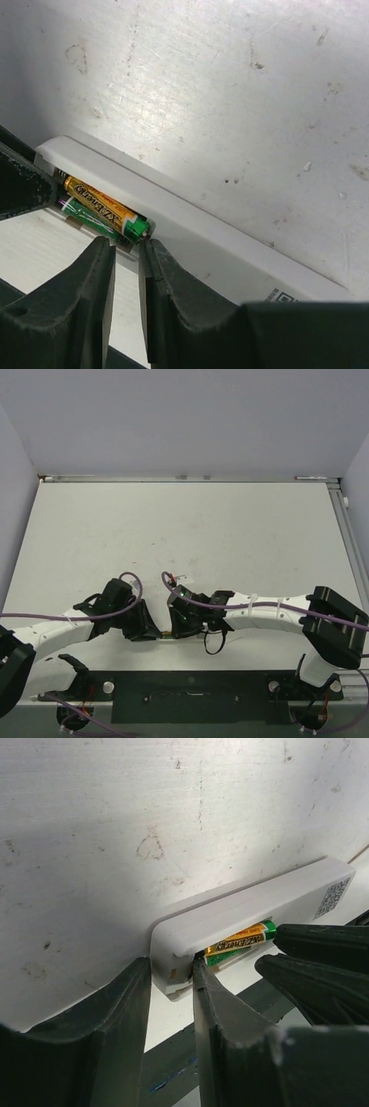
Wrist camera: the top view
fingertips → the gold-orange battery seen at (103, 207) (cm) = 1.7
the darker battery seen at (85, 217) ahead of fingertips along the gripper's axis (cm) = 1.4
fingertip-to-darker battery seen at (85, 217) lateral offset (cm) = 1.8 to the left
